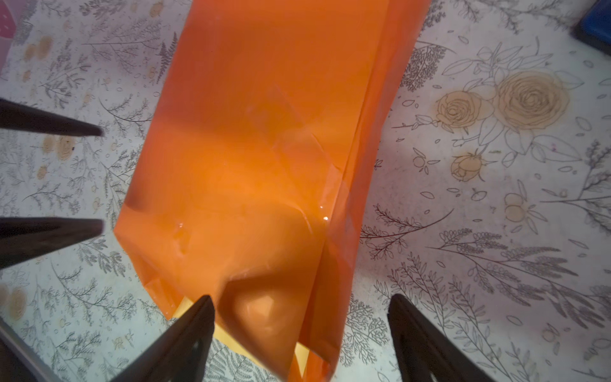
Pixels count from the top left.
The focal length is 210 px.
Find the distance between the spot at pixel 158,207 and the camera.
1: 125 millimetres
2: 197 millimetres
1

The spot at pixel 68,278 or the spot at pixel 416,367, which one's closer?
1: the spot at pixel 68,278
2: the spot at pixel 416,367
2

Where along the depth axis is the spot at pixel 177,146, counting from the camera?
1: 124 millimetres
2: 85 millimetres
1

What's the camera depth reading for the spot at pixel 442,263?
1: 77 millimetres
2: 148 millimetres
2

